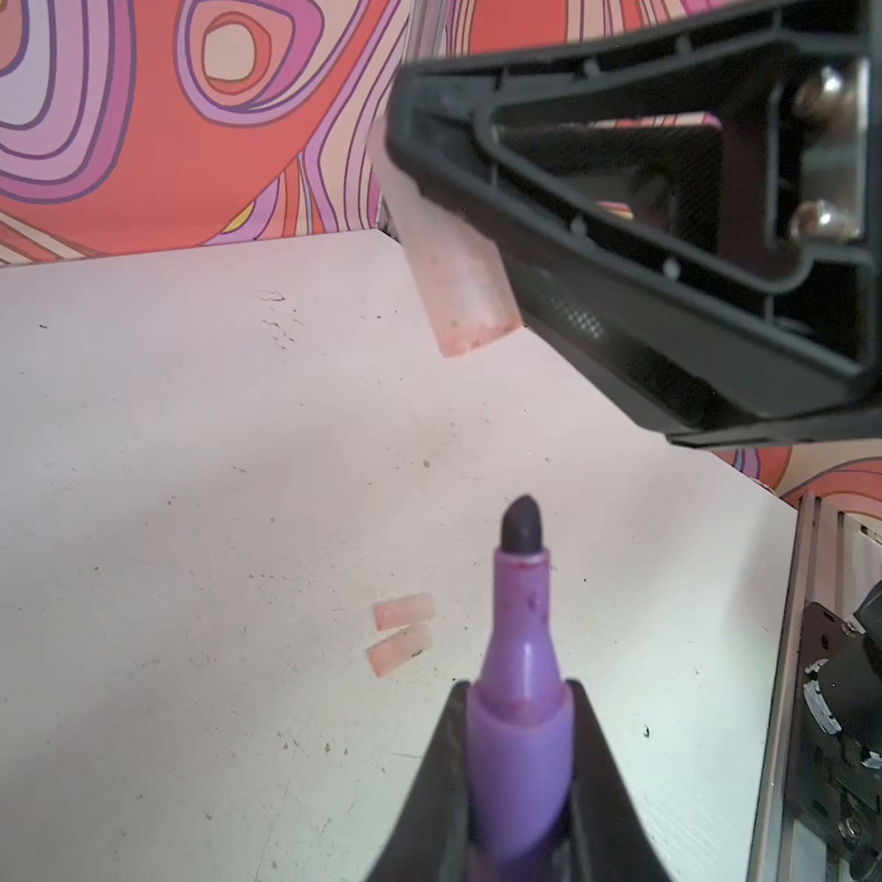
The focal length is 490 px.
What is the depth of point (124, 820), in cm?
20.9
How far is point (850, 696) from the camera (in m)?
0.332
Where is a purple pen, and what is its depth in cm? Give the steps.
Pixel: (519, 696)
Edge pixels: (473, 684), (564, 684)
Size in the image = 564 - 473 = 91 px
Real size ≈ 1.2 cm
Depth = focal length · real size / size in the image = 490 · 1.2 / 91 = 6.5 cm
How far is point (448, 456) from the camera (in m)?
0.445
